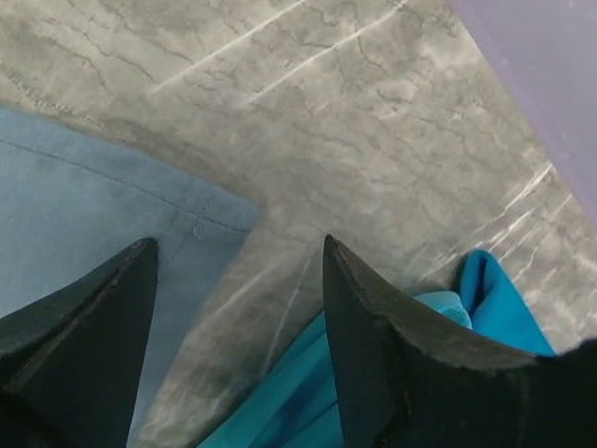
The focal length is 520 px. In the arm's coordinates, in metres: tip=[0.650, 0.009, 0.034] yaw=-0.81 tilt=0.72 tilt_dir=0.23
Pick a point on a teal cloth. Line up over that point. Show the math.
Teal cloth: at (278, 442)
Spot straight below the gripper: (222, 236)
Offset right in the image ~ 0.012 m
Offset up in the image ~ -0.068 m
Image right, in the arm's axes = (cos(yaw), sin(yaw)) = (cos(-0.81), sin(-0.81)) = (0.689, -0.724)
Image up, in the arm's axes = (-sin(yaw), cos(yaw)) = (0.724, 0.689)
Move = offset right * image right + offset up * image up = 0.012 * (0.689, -0.724) + (-0.068) * (0.724, 0.689) = (-0.041, -0.056) m
Target = tip + move = (0.650, 0.009) + (-0.041, -0.056) = (0.609, -0.047) m
Length of the move = sqrt((-0.041)**2 + (-0.056)**2) = 0.069 m
Already lined up (within 0.02 m)? 0.069 >= 0.02, so no
